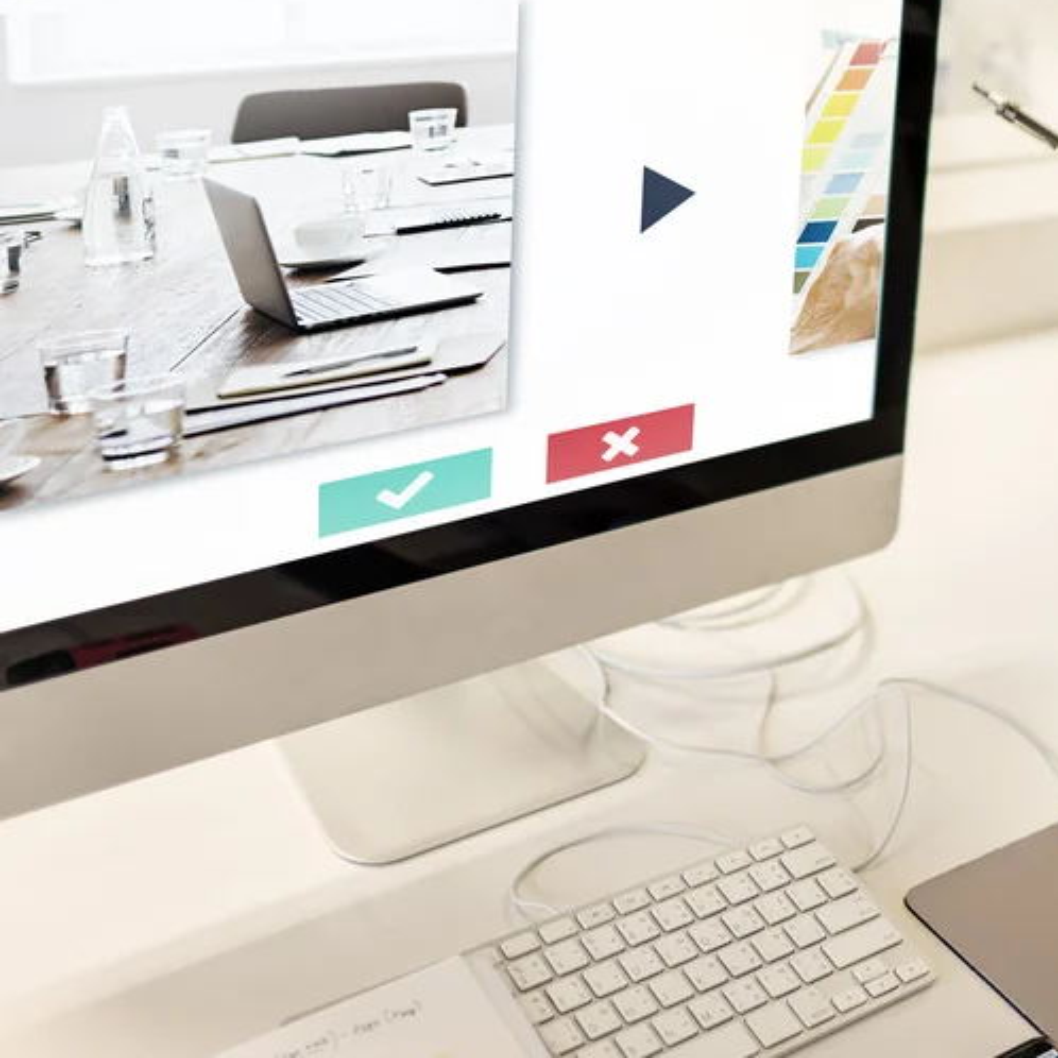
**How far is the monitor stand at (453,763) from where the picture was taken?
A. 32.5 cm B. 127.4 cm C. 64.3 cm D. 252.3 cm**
B

